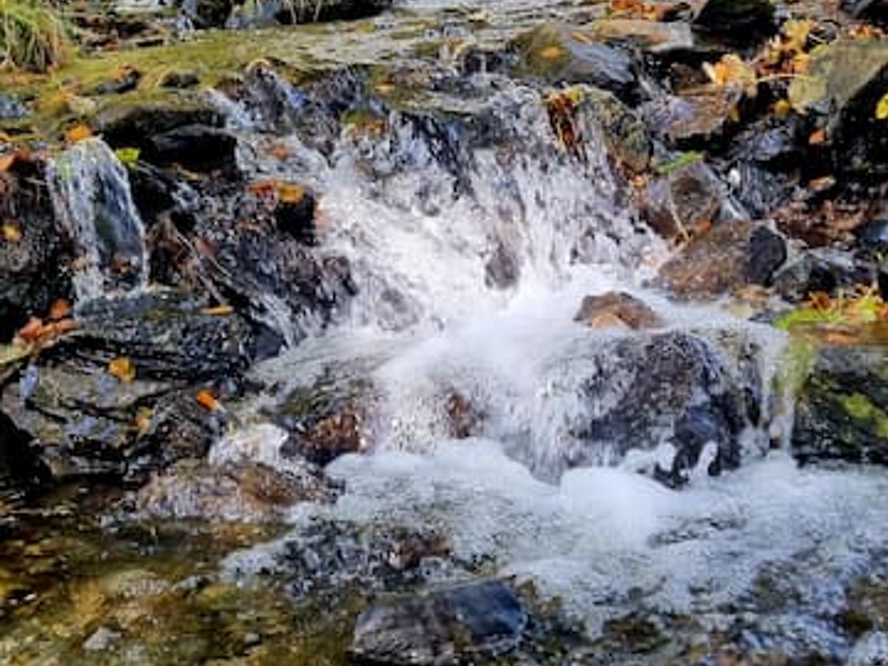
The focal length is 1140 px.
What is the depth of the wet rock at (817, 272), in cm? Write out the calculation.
Edge pixels: (773, 282), (869, 265)
Actual size ≈ 34.5 cm
Size in pixels = sqrt((869 - 773)^2 + (282 - 265)^2) = 97 px
Depth = focal length * actual size / size in pixels = 1140 * 34.5 / 97 = 405.5 cm
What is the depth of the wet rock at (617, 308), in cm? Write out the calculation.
Edge pixels: (575, 316), (660, 321)
Actual size ≈ 28.7 cm
Size in pixels = sqrt((660 - 575)^2 + (321 - 316)^2) = 85 px
Depth = focal length * actual size / size in pixels = 1140 * 28.7 / 85 = 384.9 cm
